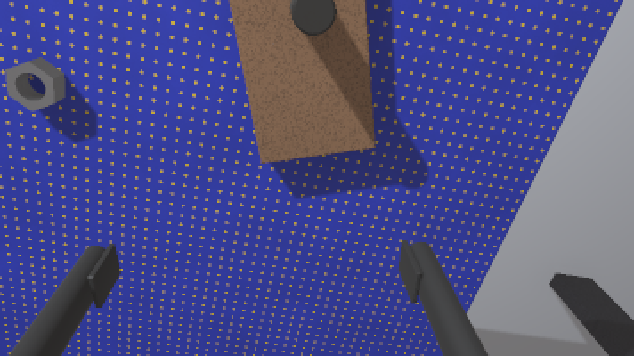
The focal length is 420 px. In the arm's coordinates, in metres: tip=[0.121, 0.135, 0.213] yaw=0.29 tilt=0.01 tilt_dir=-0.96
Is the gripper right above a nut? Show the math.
Nut: at (25, 89)
Going straight down, the gripper lands at: (272, 110)
Offset right in the picture: about -0.182 m
Offset up in the picture: about 0.013 m
Picture right, in the arm's axes = (cos(yaw), sin(yaw)) = (cos(0.29), sin(0.29)) = (0.958, 0.286)
Picture up, in the arm's axes = (-sin(yaw), cos(yaw)) = (-0.286, 0.958)
Move = offset right * picture right + offset up * picture up = -0.182 * (0.958, 0.286) + 0.013 * (-0.286, 0.958) = (-0.178, -0.040) m
New position = tip + move = (0.121, 0.135) + (-0.178, -0.040) = (-0.057, 0.095) m
Distance to move = sqrt((-0.178)^2 + (-0.040)^2) = 0.182 m
Lined up (within 0.02 m)? 0.182 >= 0.02, so no
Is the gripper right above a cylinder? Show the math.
Cylinder: at (312, 9)
Going straight down, the gripper lands at: (272, 110)
Offset right in the picture: about 0.025 m
Offset up in the picture: about 0.073 m
Picture right, in the arm's axes = (cos(yaw), sin(yaw)) = (cos(0.29), sin(0.29)) = (0.958, 0.286)
Picture up, in the arm's axes = (-sin(yaw), cos(yaw)) = (-0.286, 0.958)
Move = offset right * picture right + offset up * picture up = 0.025 * (0.958, 0.286) + 0.073 * (-0.286, 0.958) = (0.003, 0.077) m
New position = tip + move = (0.121, 0.135) + (0.003, 0.077) = (0.124, 0.212) m
Distance to move = sqrt(0.003^2 + 0.077^2) = 0.077 m
Lined up (within 0.02 m)? 0.077 >= 0.02, so no
